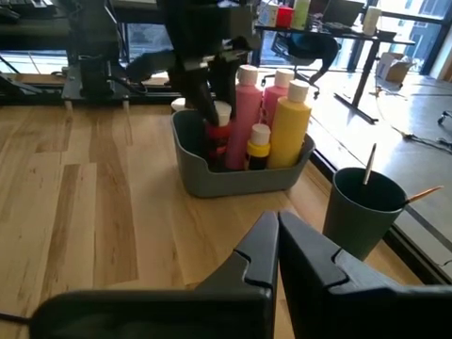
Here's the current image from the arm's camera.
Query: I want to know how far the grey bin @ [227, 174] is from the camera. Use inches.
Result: Around 16.4 in
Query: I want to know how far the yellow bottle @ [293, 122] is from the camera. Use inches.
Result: Around 16.7 in
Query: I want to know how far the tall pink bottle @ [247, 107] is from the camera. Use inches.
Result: Around 17.2 in
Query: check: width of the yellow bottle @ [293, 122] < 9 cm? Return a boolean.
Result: True
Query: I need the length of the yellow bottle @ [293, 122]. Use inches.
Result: Around 5.0 in
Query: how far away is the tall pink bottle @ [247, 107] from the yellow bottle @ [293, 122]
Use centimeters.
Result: Around 7.0 cm
